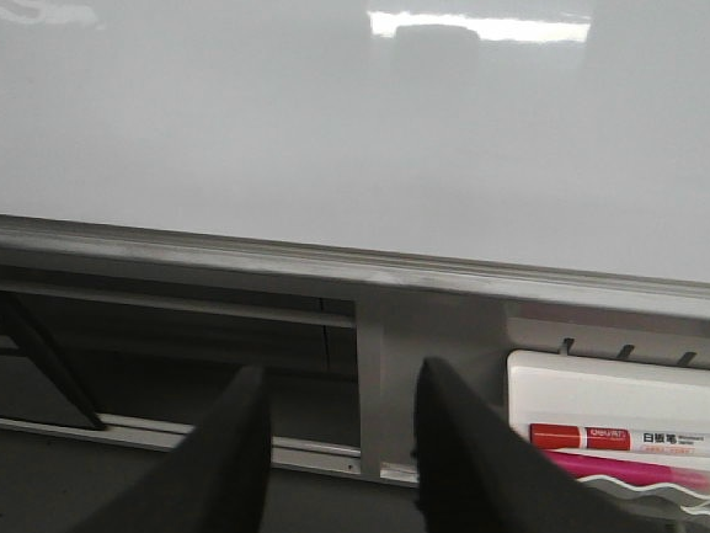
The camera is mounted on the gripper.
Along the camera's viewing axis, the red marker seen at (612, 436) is 41.6 cm out.
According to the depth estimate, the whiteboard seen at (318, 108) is 29.7 cm from the camera.
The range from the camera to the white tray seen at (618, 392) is 42.9 cm.
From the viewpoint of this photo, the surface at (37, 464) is 111.1 cm away.
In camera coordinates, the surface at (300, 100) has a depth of 29.7 cm.
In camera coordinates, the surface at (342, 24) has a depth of 27.9 cm.
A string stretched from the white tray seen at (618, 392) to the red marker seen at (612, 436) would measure 3.2 cm.
